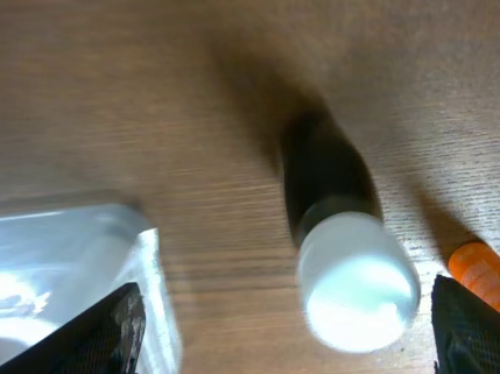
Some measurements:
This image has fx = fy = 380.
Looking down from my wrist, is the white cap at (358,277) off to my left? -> nope
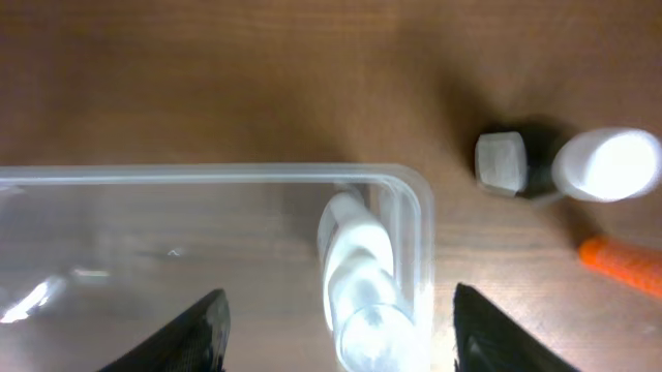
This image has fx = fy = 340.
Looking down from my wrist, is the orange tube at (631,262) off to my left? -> nope
